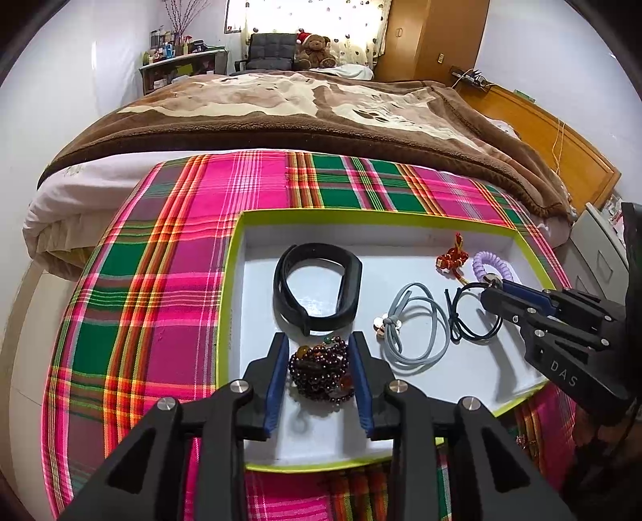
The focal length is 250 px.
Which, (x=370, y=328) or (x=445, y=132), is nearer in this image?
(x=370, y=328)

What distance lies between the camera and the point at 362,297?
0.537 ft

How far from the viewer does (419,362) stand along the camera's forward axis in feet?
0.45

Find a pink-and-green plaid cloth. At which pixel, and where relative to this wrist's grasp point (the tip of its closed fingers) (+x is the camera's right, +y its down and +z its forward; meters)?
[169, 257], offset (-0.113, -0.049, 0.035)

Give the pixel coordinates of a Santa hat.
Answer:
(303, 37)

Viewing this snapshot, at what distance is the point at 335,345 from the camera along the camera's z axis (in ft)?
0.40

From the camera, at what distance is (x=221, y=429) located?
56mm

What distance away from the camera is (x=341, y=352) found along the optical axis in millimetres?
120

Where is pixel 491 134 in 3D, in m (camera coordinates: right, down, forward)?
(0.786, -0.638, 0.766)

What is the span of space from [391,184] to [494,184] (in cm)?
39.9

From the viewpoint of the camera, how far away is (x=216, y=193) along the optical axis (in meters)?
0.22

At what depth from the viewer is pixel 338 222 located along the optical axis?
0.17 metres

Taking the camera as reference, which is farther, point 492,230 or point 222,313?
point 492,230

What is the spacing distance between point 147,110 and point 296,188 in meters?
0.61

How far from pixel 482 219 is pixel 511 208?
0.372 ft

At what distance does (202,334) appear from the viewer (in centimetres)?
13.5

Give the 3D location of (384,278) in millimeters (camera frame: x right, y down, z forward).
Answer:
(50, 2, 176)

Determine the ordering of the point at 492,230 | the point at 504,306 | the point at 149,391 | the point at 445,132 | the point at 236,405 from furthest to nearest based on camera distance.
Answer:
the point at 445,132, the point at 492,230, the point at 504,306, the point at 149,391, the point at 236,405

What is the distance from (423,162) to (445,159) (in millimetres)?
60
